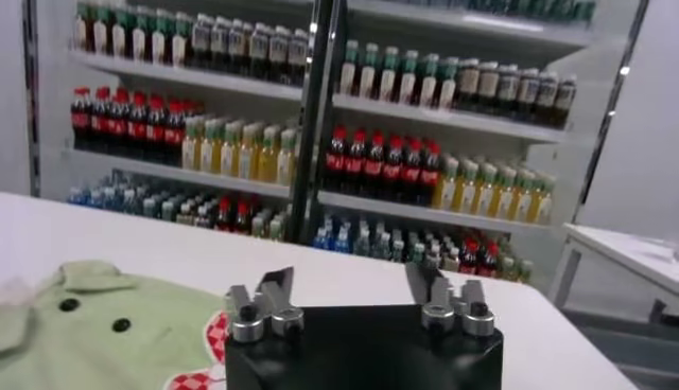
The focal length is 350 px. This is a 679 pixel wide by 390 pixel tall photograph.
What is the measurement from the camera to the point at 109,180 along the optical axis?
1505 mm

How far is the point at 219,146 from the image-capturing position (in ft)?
4.300

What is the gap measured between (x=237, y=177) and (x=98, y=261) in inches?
35.20

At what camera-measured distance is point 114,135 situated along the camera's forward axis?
1312mm

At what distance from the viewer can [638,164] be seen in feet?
5.947

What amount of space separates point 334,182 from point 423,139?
0.472m

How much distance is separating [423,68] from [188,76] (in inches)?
33.64

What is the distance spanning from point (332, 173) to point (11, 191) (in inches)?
80.66

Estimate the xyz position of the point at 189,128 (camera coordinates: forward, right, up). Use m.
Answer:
(1.299, -0.578, 0.255)

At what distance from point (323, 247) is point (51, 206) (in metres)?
0.882

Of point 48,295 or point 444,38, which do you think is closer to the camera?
point 48,295

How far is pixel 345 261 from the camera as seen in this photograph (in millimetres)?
573

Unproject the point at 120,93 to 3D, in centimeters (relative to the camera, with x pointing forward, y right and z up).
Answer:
(131.9, -85.4, 39.4)

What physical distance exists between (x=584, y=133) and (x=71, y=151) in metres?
1.869

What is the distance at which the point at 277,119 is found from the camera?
157.3 cm

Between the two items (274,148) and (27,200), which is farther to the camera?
(274,148)

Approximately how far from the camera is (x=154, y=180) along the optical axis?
1.541 metres

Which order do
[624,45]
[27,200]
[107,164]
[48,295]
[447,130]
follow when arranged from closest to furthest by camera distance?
[48,295], [27,200], [624,45], [107,164], [447,130]

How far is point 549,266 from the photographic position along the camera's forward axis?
1489 millimetres

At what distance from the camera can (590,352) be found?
16.93 inches

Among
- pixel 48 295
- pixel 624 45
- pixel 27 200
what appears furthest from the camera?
pixel 624 45

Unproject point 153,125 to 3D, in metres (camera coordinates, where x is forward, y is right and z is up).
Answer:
(1.297, -0.714, 0.267)
